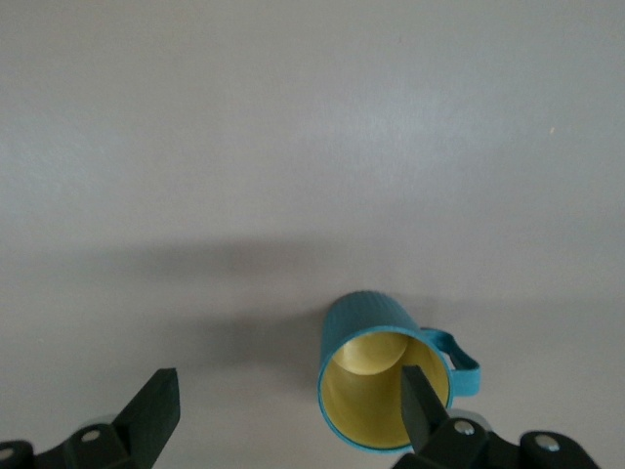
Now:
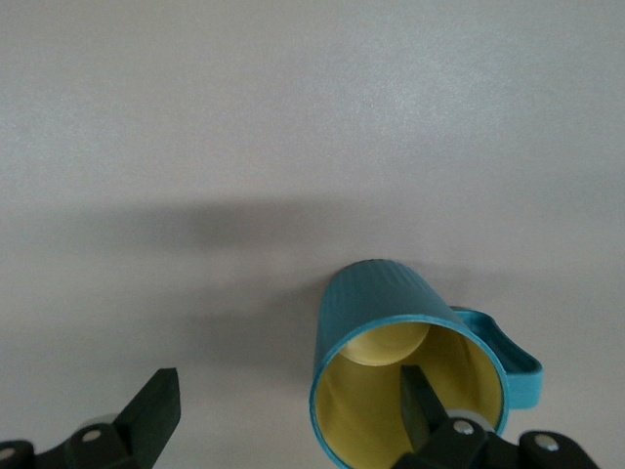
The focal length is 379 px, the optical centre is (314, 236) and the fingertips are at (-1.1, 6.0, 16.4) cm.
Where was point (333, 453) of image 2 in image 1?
[342, 435]
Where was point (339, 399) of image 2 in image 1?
[340, 398]
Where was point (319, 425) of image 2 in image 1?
[327, 413]
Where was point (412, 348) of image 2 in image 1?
[393, 361]
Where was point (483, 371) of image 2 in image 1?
[440, 371]
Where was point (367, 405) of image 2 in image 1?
[361, 404]
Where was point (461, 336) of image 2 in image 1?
[425, 346]
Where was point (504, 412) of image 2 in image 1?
[450, 399]
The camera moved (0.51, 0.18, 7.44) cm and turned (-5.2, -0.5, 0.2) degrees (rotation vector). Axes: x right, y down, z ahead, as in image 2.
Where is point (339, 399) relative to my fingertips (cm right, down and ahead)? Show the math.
Same point in image 1: (340, 398)
Lens distortion: small
Without the rotation = (340, 398) rotated by (5.2, 0.5, -0.2) degrees = (343, 359)
Shift in y = 359 − 399 = -40 px
Pixels from centre = 359 − 236 = 123 px
Depth = (focal length × move down − pixels from centre × move ahead) / shift = (379 × 0.18 − 123 × 7.44) / (-40) = (68.22 − 915.12) / (-40) = -846.9 / (-40) = 21.2 cm
Right of the camera = (x − centre x) × depth / focal length = (339 − 314) × 21.2 / 379 = 1.4 cm
Down from the camera = (y − centre y) × depth / focal length = (399 − 236) × 21.2 / 379 = 9.1 cm
Offset = (right, down, depth) − fingertips = (1.4, 9.1, 21.2) − (-1.1, 6.0, 16.4) = (2.5, 3.1, 4.8) cm
Between the fingers? no
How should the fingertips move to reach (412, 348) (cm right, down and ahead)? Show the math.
Same point in image 1: (393, 361)
Lens distortion: small
Without the rotation = (393, 361) rotated by (5.2, 0.5, -0.2) degrees = (395, 324)
Shift in y = 324 − 348 = -24 px
Pixels from centre = 324 − 236 = 88 px
Depth = (focal length × move down − pixels from centre × move ahead) / shift = (379 × 0.18 − 88 × 7.44) / (-24) = (68.22 − 654.72) / (-24) = -586.5 / (-24) = 24.4 cm
Right of the camera = (x − centre x) × depth / focal length = (412 − 314) × 24.4 / 379 = 6.3 cm
Down from the camera = (y − centre y) × depth / focal length = (348 − 236) × 24.4 / 379 = 7.2 cm
Offset = (right, down, depth) − fingertips = (6.3, 7.2, 24.4) − (-1.1, 6.0, 16.4) = (7.4, 1.2, 8.0) cm
Between the fingers? no
